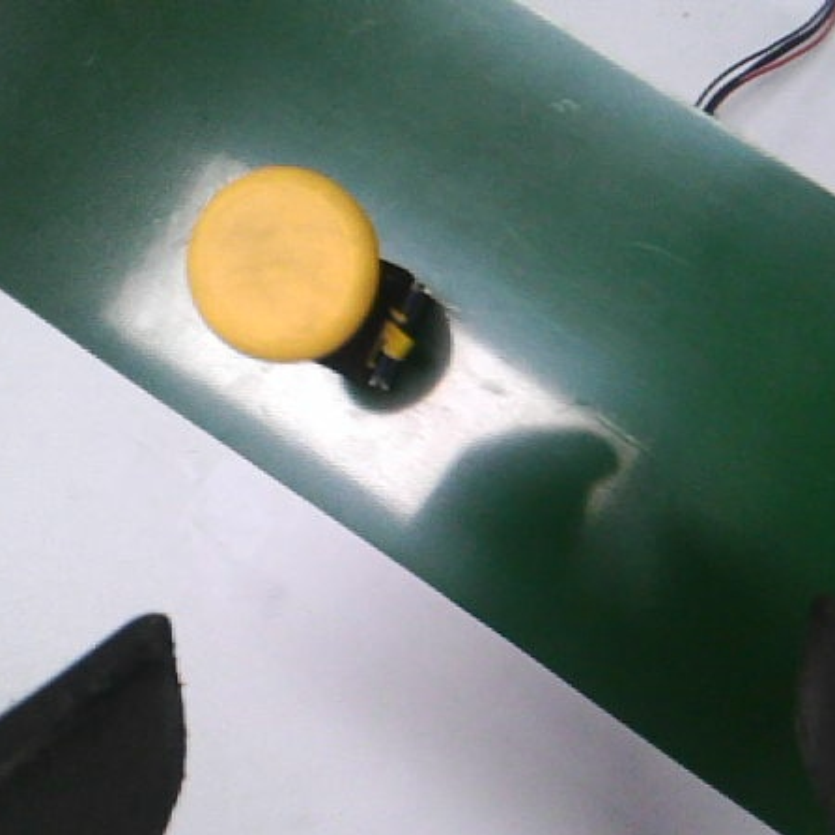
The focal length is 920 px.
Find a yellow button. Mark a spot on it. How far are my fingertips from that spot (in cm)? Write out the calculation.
Where the fingertips would meet: at (509, 679), depth ≈ 11.7 cm
Yellow button: at (281, 247), depth ≈ 15.2 cm
Forward = object depth − fingertip depth = 15.2 − 11.7 = 3.5 cm
Right of the fingertips ≈ -3.7 cm
Down from the fingertips ≈ -6.1 cm
Distance = √(forward² + right² + down²) = √(3.5² + (-3.7)² + (-6.1)²) = 7.9 cm
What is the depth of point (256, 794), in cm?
31.9
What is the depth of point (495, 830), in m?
0.314
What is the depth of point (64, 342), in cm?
32.8
